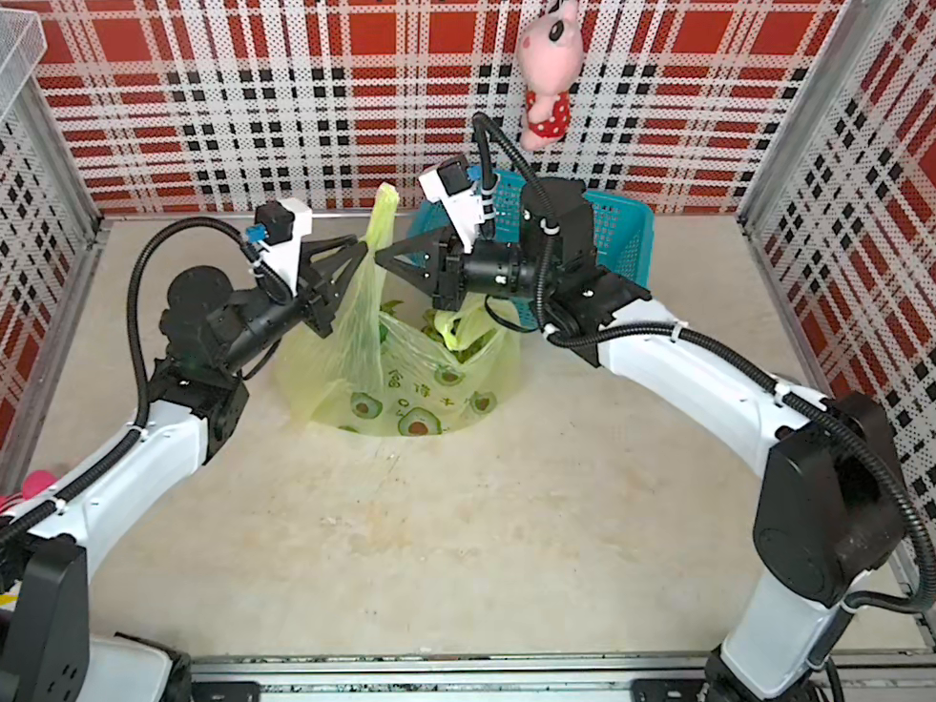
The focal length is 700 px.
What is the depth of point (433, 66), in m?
1.060
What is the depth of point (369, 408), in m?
0.889
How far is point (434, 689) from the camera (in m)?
0.780
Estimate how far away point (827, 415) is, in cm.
49.3
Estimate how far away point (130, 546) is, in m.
0.844
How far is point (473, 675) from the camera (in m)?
0.785
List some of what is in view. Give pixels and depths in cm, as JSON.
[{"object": "pink plush toy hanging", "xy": [551, 40], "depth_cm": 92.0}]
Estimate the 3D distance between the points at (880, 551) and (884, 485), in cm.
8.7
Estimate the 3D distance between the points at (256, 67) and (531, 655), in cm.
88.1
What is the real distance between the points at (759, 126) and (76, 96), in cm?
108.8
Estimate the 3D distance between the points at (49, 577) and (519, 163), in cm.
44.9
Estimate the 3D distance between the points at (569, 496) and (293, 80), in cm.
72.3
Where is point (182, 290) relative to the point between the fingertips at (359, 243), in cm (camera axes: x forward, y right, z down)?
-14.0, -15.0, 5.0
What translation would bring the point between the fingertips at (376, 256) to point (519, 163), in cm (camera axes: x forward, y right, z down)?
-18.1, 12.3, -7.0
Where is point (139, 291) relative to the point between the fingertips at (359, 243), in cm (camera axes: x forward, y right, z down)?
-8.1, -20.9, 5.1
